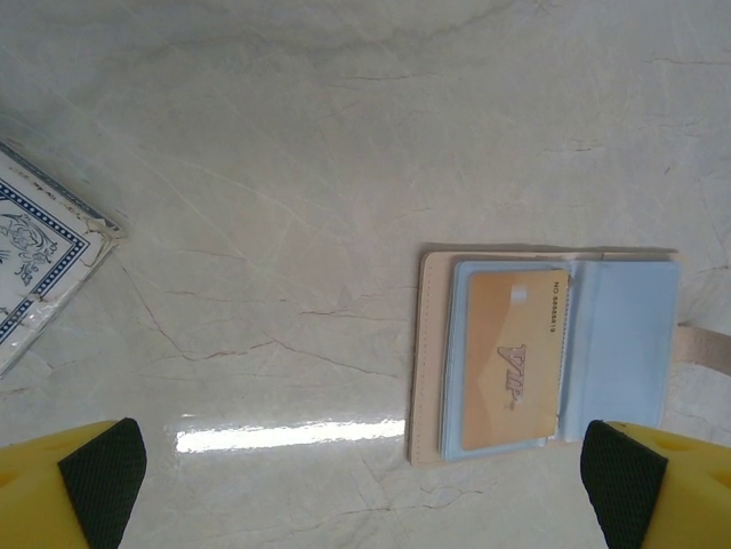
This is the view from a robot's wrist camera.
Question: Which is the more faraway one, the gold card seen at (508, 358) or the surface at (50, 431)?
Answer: Between the gold card seen at (508, 358) and the surface at (50, 431), the object deeper in the scene is the gold card seen at (508, 358).

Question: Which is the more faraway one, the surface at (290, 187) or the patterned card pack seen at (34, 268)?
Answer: Between the surface at (290, 187) and the patterned card pack seen at (34, 268), the object deeper in the scene is the surface at (290, 187).

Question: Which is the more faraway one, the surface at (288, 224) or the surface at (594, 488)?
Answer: Between the surface at (288, 224) and the surface at (594, 488), the object deeper in the scene is the surface at (288, 224).

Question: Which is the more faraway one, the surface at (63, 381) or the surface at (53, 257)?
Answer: Between the surface at (63, 381) and the surface at (53, 257), the object deeper in the scene is the surface at (63, 381).

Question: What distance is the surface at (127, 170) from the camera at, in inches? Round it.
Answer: Along the camera's viewing axis, the surface at (127, 170) is 6 inches out.

